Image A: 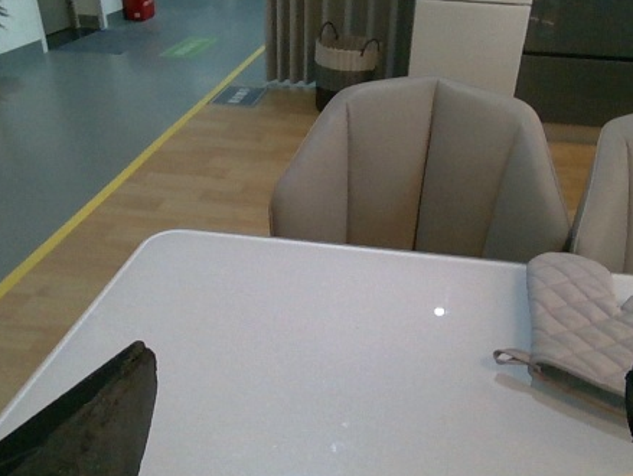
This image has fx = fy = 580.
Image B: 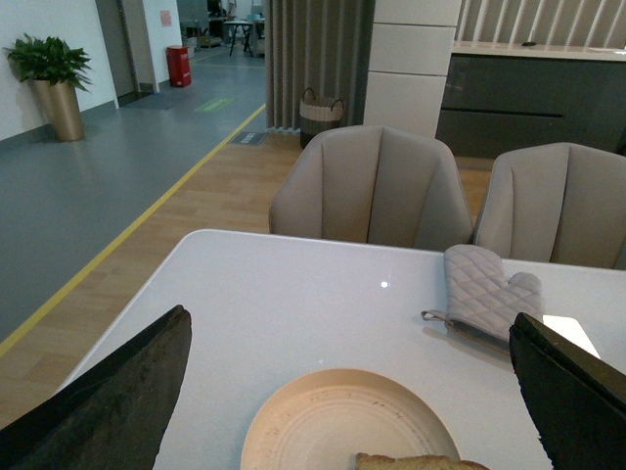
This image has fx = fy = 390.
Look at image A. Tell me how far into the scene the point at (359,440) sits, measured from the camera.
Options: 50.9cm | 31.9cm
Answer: 50.9cm
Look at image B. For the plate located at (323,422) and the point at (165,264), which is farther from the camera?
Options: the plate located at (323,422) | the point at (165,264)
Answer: the point at (165,264)
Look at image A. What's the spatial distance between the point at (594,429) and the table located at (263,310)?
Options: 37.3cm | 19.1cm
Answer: 37.3cm
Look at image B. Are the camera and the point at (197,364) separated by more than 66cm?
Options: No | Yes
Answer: No
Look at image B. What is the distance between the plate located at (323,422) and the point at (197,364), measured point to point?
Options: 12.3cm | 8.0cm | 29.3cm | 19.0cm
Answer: 19.0cm
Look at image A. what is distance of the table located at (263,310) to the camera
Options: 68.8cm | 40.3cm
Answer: 68.8cm
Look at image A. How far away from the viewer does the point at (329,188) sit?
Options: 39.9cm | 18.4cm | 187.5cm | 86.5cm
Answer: 86.5cm
